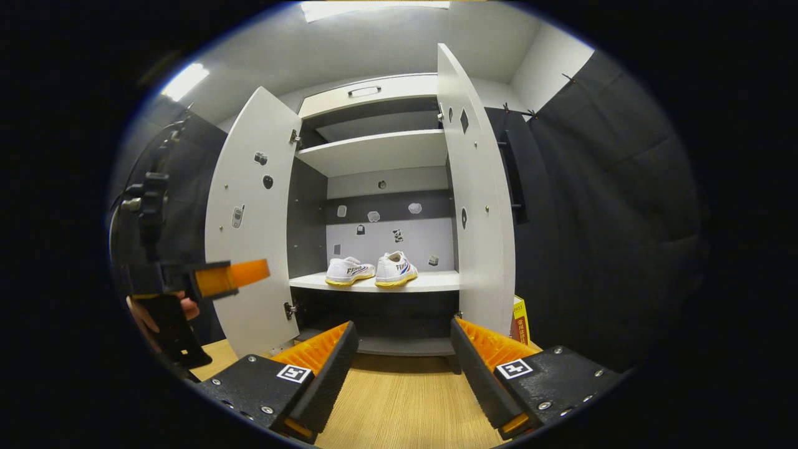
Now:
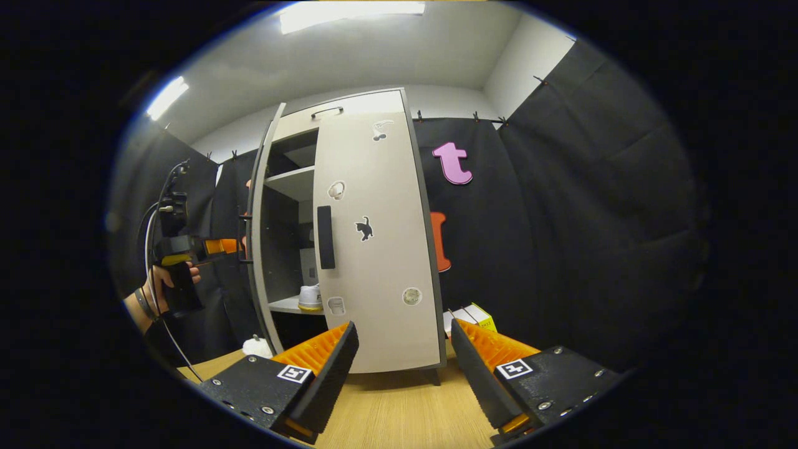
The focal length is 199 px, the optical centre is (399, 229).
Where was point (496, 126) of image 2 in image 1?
[526, 118]
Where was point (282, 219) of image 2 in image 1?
[310, 193]
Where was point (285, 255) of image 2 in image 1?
[312, 229]
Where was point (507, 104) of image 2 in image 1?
[536, 98]
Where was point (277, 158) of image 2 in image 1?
[311, 132]
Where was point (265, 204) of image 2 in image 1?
[295, 176]
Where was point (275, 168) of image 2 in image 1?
[307, 141]
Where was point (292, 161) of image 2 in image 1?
[322, 136]
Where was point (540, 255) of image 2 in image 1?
[564, 248]
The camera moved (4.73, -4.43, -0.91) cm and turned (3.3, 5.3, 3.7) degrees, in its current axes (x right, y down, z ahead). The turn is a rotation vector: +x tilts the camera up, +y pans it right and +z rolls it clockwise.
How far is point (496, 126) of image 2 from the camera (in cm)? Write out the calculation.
Same point in image 1: (526, 118)
Lens distortion: too large to triangulate
Depth ≈ 105.4 cm
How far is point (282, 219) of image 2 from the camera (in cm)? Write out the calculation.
Same point in image 1: (310, 193)
Lens distortion: too large to triangulate
Depth ≈ 64.4 cm
